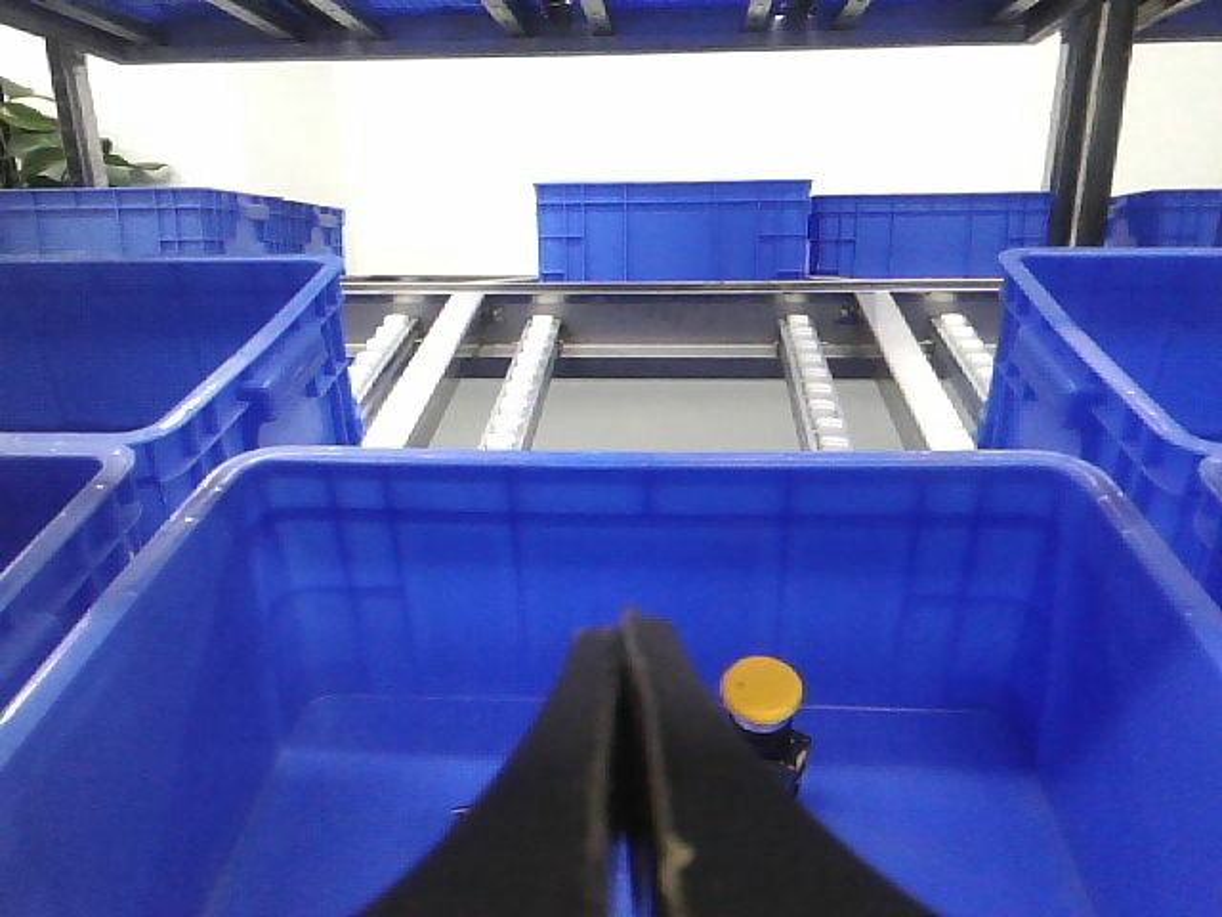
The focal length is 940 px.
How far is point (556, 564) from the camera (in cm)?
49.3
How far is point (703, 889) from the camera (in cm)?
6.4
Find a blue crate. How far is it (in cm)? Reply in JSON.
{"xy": [319, 660], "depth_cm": 53.4}
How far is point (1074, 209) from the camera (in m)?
1.741
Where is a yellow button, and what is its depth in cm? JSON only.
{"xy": [760, 686], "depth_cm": 44.0}
